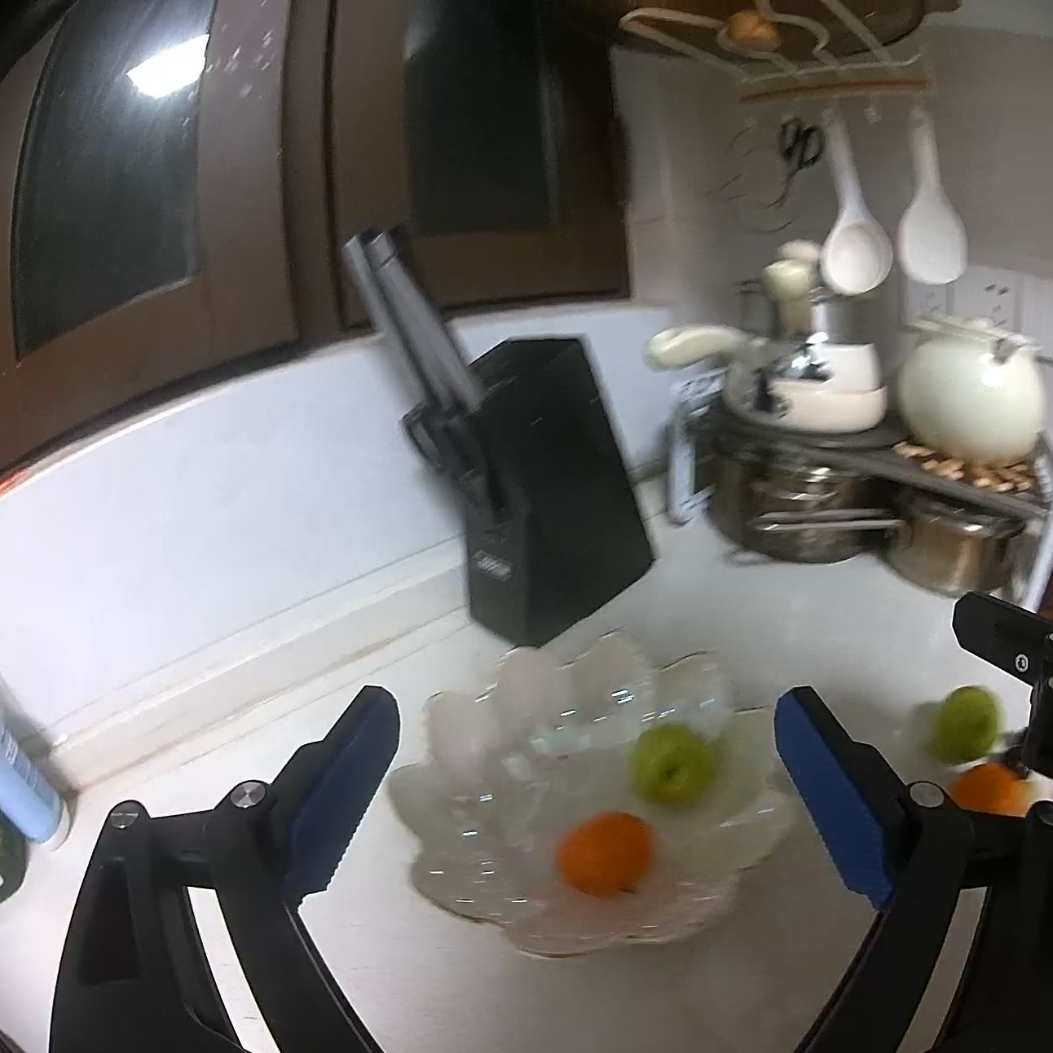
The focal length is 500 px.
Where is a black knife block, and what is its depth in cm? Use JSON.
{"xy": [544, 506], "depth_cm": 35.1}
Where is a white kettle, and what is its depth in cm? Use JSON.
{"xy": [972, 400], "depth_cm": 31.9}
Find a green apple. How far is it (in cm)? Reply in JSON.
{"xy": [672, 764], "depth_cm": 23.1}
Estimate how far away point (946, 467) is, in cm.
34.7
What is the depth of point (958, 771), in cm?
23.7
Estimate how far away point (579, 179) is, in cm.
45.6
